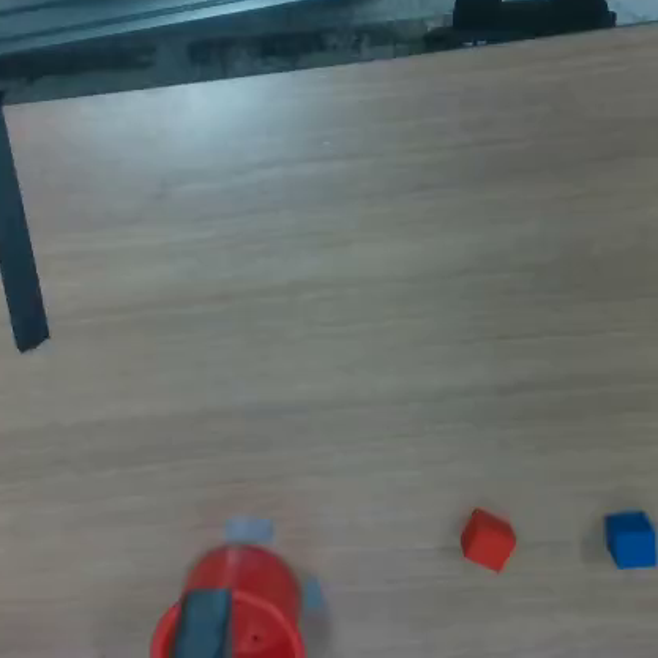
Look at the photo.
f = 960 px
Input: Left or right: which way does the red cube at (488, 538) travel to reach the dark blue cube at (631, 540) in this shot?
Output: Right
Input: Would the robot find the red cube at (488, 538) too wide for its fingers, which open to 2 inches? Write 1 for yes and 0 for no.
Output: 0
